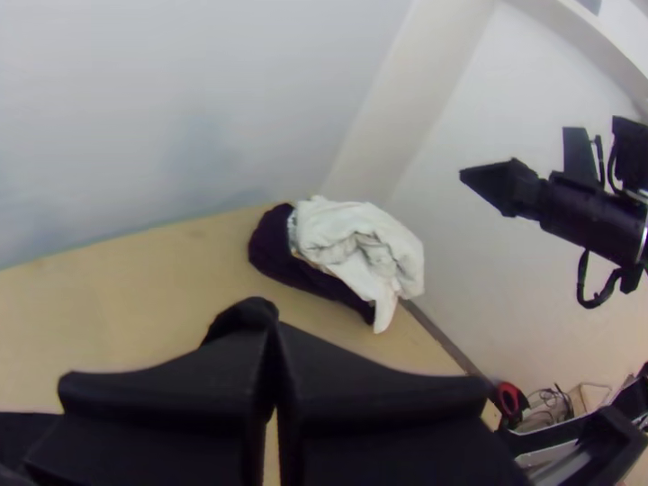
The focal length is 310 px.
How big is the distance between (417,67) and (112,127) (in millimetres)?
1074

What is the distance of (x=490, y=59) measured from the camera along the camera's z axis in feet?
4.472

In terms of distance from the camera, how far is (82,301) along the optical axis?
33.4 centimetres

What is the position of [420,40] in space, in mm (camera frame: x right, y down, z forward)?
(377, -710, 902)

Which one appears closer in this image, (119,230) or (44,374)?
(44,374)

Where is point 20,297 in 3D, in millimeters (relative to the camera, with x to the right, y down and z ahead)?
(-419, 77, 273)

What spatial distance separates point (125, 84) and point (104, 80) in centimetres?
3.4

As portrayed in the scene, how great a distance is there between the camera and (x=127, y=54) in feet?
0.988

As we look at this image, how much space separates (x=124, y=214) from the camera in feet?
1.574

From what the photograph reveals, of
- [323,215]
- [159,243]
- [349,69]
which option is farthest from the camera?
[349,69]

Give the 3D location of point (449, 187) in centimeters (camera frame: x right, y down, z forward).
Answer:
(75.8, -32.6, 173.3)

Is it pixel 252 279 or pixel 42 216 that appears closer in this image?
pixel 42 216

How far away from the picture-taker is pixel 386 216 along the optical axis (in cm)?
59.3

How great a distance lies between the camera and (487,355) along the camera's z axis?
184.0cm

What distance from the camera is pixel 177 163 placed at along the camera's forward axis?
0.516 metres

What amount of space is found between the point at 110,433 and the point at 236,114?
23.94 inches

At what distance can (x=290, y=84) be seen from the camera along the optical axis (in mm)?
610

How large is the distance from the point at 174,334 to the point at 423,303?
1.939m

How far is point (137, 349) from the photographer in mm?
335

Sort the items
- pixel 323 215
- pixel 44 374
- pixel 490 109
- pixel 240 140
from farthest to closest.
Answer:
pixel 490 109
pixel 240 140
pixel 323 215
pixel 44 374

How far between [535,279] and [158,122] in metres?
1.937

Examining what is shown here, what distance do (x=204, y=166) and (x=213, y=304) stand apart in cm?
29.1

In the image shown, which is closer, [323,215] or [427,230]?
[323,215]
